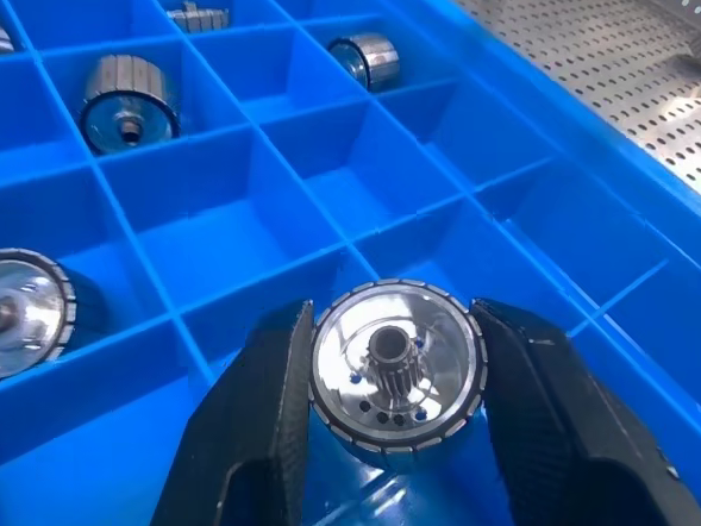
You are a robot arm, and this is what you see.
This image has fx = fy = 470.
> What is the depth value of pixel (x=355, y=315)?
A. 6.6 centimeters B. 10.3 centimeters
B
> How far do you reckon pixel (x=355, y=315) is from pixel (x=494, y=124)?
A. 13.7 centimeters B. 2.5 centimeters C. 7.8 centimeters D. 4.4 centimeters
A
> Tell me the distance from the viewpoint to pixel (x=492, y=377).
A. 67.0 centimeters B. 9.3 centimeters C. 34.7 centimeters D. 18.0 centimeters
B
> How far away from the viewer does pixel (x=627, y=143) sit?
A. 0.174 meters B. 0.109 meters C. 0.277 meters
A
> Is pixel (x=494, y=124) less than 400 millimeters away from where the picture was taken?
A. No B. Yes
B
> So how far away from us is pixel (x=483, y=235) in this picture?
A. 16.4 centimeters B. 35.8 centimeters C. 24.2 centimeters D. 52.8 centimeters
A
